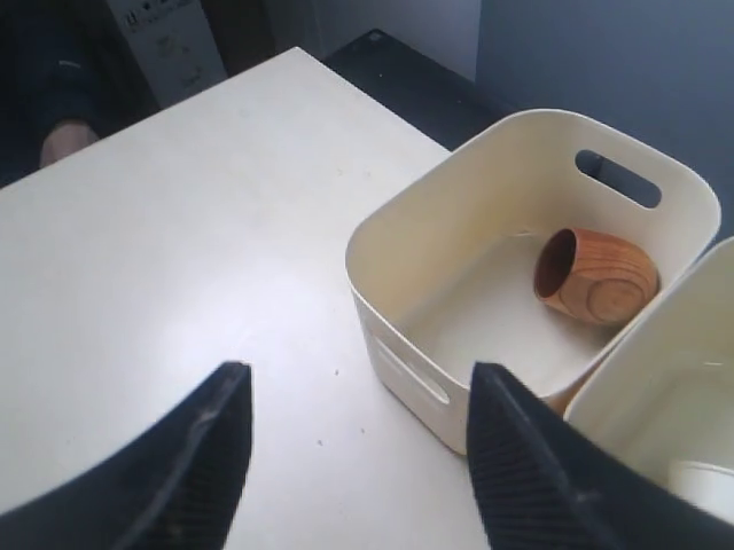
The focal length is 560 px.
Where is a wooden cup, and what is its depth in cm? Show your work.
Pixel: (598, 277)
Endpoints: (579, 319), (613, 236)
Apparent size = sqrt((613 - 579)^2 + (319 - 236)^2) = 90 px
Actual size: about 7.1 cm
Distance from the camera = focal length * actual size / apparent size = 560 * 7.1 / 90 = 44.2 cm
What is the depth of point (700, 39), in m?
0.690
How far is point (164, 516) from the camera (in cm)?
7.0
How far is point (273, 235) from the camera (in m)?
0.597
